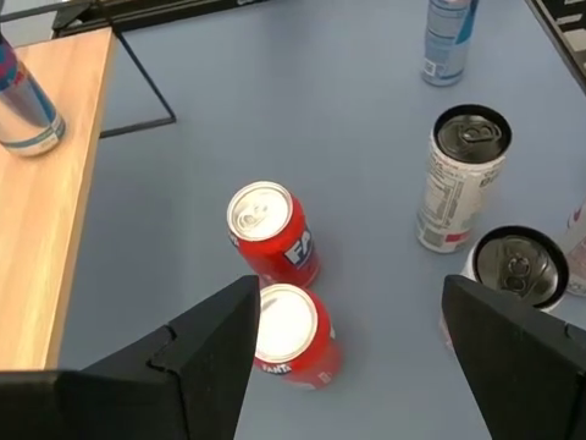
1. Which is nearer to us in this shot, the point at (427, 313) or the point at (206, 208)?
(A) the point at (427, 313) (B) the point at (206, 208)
(A)
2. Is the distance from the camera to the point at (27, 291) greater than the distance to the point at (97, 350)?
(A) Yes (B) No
(B)
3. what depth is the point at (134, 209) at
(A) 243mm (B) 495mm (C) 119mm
(B)
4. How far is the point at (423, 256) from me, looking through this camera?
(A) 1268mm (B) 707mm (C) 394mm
(C)
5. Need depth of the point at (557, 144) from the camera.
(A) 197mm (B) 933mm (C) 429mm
(C)
